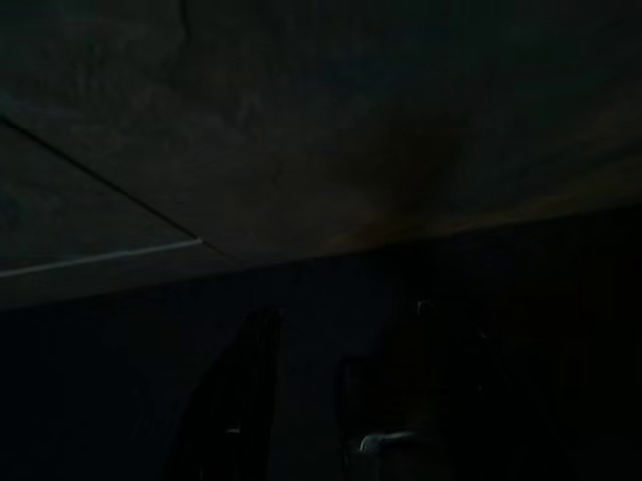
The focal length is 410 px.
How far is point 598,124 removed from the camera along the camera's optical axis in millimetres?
224

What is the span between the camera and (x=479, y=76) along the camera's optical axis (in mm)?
149

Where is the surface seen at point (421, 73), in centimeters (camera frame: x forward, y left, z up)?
(14.0, -3.3, 5.9)

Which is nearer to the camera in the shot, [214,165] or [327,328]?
[214,165]

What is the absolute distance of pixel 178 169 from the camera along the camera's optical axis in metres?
0.187

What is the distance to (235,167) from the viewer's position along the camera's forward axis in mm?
197

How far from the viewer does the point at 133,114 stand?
134mm

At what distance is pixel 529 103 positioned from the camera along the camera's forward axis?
181 millimetres

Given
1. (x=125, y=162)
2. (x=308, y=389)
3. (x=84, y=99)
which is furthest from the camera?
(x=308, y=389)

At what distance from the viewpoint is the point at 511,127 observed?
206 mm

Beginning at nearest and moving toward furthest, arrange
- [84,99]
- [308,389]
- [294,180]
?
[84,99]
[294,180]
[308,389]

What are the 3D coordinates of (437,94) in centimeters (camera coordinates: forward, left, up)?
(15.7, -4.3, 5.7)

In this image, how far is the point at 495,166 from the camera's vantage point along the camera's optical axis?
0.904 ft

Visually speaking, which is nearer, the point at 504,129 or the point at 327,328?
the point at 504,129

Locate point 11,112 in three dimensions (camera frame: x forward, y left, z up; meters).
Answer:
(0.121, 0.096, 0.039)

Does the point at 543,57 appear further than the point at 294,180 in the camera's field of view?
No

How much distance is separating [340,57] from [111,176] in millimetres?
120

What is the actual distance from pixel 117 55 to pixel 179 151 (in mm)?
65

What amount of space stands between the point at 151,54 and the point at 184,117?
0.118ft

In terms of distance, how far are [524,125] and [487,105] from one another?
0.044 m

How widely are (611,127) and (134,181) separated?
0.263 meters

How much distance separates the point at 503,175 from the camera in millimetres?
307

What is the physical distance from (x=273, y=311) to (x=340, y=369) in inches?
23.01
